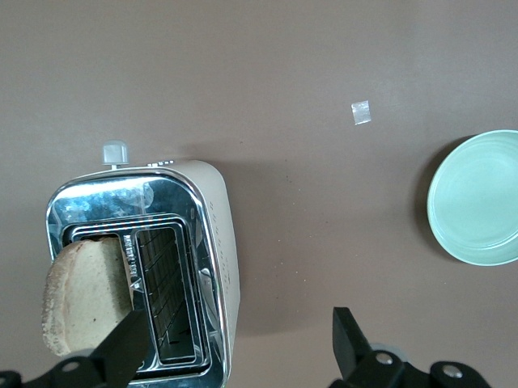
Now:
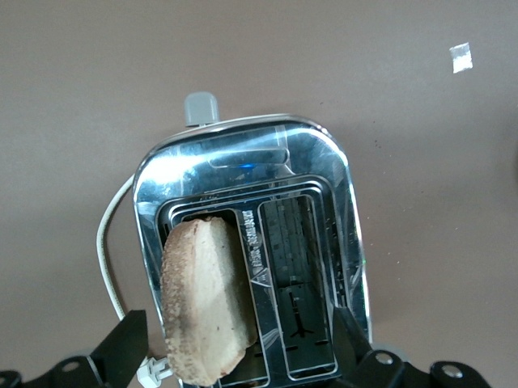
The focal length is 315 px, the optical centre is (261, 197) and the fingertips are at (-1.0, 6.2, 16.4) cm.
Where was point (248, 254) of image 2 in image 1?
[128, 266]
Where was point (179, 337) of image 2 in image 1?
[50, 322]
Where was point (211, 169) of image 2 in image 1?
[100, 204]
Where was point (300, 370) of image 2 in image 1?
[171, 358]
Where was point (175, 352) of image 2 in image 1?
[47, 333]
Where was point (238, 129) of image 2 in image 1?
[121, 177]
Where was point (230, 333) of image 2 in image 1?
[112, 324]
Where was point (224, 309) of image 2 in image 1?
[108, 306]
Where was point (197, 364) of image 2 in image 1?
[62, 342]
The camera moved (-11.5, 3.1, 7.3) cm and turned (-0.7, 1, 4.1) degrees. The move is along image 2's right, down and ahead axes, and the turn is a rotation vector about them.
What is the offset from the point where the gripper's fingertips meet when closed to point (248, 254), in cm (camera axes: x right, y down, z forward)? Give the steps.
Same point in image 1: (128, 266)
Lens distortion: small
Without the rotation = (128, 266) rotated by (0.7, -1, -4.1) degrees = (127, 272)
Parallax in x = 127 - 248 = -121 px
Pixels from centre = 127 - 261 = -134 px
Depth = (focal length * move right - pixels from centre * move ahead) / parallax = (315 * (-11.5) - (-134) * 7.3) / (-121) = (-3622.5 - (-978.2)) / (-121) = -2644.3 / (-121) = 21.9 cm
Right of the camera = (x - centre x) * depth / focal length = (248 - 261) * 21.9 / 315 = -0.9 cm
Down from the camera = (y - centre y) * depth / focal length = (254 - 197) * 21.9 / 315 = 4.0 cm
Offset = (right, down, depth) - fingertips = (-0.9, 4.0, 21.9) - (-1.0, 6.2, 16.4) = (0.1, -2.2, 5.5) cm
Between the fingers? no
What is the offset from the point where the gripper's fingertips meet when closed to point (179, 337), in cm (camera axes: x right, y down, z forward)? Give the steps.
Same point in image 1: (50, 322)
Lens distortion: small
Without the rotation = (50, 322) rotated by (0.7, -1, -4.1) degrees = (53, 334)
Parallax in x = 53 - 179 = -126 px
Pixels from centre = 53 - 261 = -208 px
Depth = (focal length * move right - pixels from centre * move ahead) / parallax = (315 * (-11.5) - (-208) * 7.3) / (-126) = (-3622.5 - (-1518.4)) / (-126) = -2104.1 / (-126) = 16.7 cm
Right of the camera = (x - centre x) * depth / focal length = (179 - 261) * 16.7 / 315 = -4.3 cm
Down from the camera = (y - centre y) * depth / focal length = (337 - 197) * 16.7 / 315 = 7.4 cm
Offset = (right, down, depth) - fingertips = (-4.3, 7.4, 16.7) - (-1.0, 6.2, 16.4) = (-3.3, 1.2, 0.3) cm
Between the fingers? maybe
